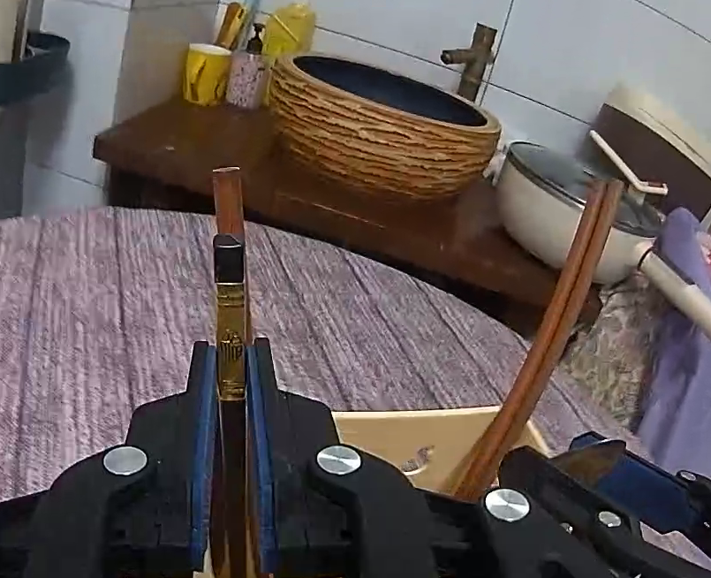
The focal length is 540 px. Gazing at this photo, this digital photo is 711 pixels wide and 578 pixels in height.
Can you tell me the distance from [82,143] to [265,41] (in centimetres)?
40.8

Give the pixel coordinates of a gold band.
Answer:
(230, 306)

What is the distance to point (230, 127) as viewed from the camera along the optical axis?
0.853 m

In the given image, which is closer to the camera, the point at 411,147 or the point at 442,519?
the point at 442,519

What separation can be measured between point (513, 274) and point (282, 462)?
0.686m

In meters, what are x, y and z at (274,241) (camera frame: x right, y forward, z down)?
(-0.087, 0.576, -0.051)

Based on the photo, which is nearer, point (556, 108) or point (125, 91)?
point (125, 91)

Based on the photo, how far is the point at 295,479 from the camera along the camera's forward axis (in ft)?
0.249

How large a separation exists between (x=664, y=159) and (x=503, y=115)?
0.364 m

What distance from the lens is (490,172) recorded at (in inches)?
39.71

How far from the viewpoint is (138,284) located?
44.0 cm

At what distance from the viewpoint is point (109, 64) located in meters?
0.685

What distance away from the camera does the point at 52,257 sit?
42.2cm

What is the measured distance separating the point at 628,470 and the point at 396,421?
0.089 meters

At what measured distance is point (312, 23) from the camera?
0.955 m

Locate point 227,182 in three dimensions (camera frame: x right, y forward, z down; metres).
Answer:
(-0.034, 0.142, -0.029)

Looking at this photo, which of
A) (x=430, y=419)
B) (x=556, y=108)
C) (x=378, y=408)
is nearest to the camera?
(x=430, y=419)

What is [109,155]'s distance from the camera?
68.6 cm

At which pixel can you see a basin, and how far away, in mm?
(381, 129), 677 mm
